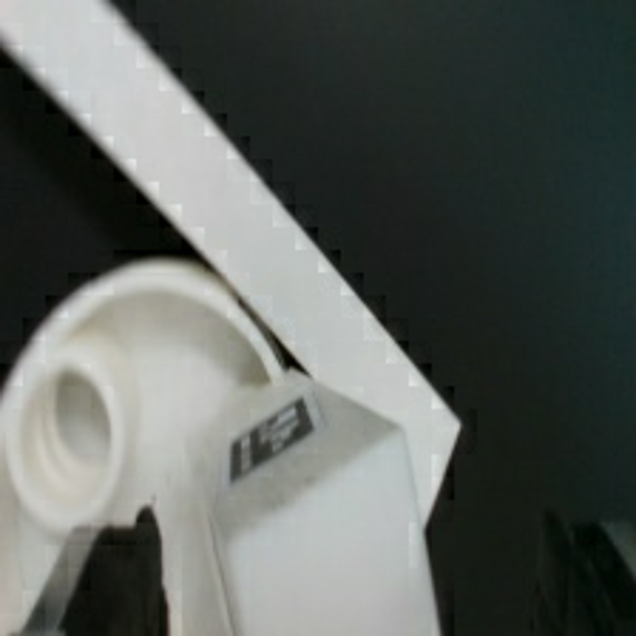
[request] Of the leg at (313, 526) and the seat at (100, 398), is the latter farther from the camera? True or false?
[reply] True.
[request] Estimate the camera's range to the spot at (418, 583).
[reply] 3.4 inches.
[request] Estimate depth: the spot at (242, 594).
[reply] 3.3 inches.
